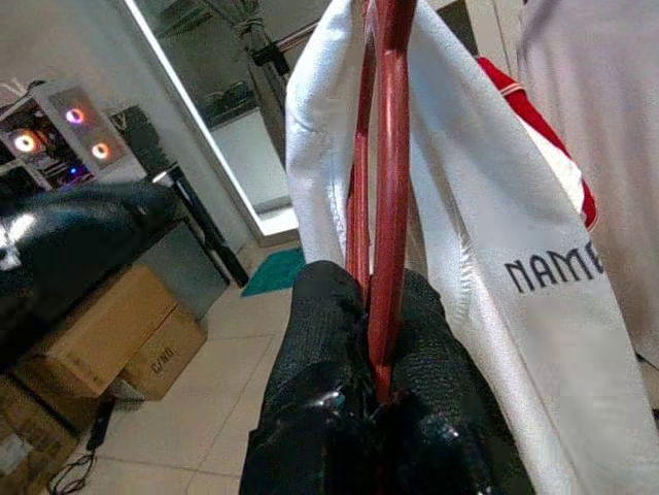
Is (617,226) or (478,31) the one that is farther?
(478,31)

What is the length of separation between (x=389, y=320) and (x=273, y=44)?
74.7 centimetres

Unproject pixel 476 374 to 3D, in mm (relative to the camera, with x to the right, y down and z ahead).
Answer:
(22, 20, 62)

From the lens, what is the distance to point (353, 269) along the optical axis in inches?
4.04

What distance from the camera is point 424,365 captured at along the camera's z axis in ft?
0.197

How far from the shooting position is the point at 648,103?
1.911 feet

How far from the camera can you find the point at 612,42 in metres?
0.573

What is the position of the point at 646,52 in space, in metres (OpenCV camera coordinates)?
(0.419, -0.252, 0.547)

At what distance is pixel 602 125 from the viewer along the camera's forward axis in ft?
2.134

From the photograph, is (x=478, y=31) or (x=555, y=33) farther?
(x=478, y=31)

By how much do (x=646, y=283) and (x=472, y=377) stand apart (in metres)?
0.892

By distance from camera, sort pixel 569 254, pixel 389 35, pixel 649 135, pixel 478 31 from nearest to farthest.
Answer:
pixel 389 35 < pixel 569 254 < pixel 649 135 < pixel 478 31

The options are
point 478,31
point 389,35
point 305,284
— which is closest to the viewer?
point 389,35

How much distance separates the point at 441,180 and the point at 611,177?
71.1 centimetres

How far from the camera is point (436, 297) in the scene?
80 millimetres

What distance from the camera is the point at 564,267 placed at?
0.132 m

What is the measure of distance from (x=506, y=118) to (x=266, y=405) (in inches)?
4.07

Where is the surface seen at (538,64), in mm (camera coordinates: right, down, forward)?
(337, -289, 668)

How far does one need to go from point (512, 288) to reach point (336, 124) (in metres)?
0.079

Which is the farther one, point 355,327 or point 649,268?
point 649,268

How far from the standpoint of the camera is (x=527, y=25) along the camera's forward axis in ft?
2.131

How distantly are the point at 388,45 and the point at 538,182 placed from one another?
0.274ft

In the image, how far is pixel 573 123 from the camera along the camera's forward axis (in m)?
0.682
